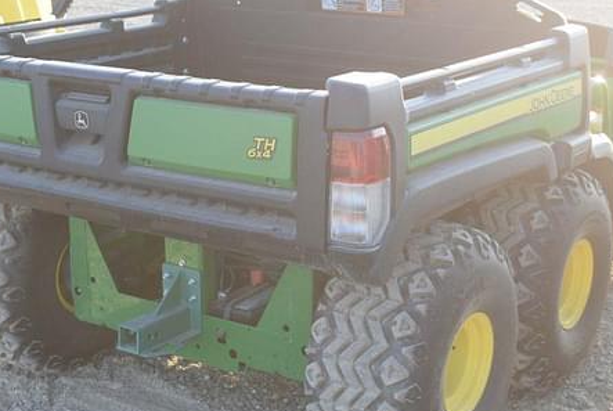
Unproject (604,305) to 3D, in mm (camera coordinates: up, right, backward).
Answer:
(-410, 1224, -4892)

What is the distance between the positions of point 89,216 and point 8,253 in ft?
2.53

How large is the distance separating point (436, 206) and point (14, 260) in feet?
5.81

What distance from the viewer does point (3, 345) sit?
458 centimetres

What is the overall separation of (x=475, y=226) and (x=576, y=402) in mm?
851

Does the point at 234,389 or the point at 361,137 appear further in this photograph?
the point at 234,389

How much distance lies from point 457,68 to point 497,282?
2.34 ft

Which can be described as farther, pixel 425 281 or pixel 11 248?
pixel 11 248

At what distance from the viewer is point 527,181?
429cm

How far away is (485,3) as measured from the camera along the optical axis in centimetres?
489

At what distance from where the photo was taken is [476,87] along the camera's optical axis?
12.5ft

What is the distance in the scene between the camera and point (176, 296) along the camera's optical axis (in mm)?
4052

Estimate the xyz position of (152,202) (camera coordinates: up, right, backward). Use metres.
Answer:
(0.01, -0.47, -3.63)

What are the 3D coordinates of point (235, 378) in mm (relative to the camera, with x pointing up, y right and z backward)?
(-690, -282, -4729)

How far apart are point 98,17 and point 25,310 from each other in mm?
1212

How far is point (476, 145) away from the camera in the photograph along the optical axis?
3.80 m

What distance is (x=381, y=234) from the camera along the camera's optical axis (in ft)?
10.9

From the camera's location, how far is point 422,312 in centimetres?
357

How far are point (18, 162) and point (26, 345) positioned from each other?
0.99m

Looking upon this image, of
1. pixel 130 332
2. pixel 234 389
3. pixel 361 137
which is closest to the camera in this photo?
pixel 361 137

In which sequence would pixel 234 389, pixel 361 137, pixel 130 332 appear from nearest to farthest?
pixel 361 137 → pixel 130 332 → pixel 234 389

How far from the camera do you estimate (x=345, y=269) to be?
3.34 meters

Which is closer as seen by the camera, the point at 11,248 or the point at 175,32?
the point at 11,248
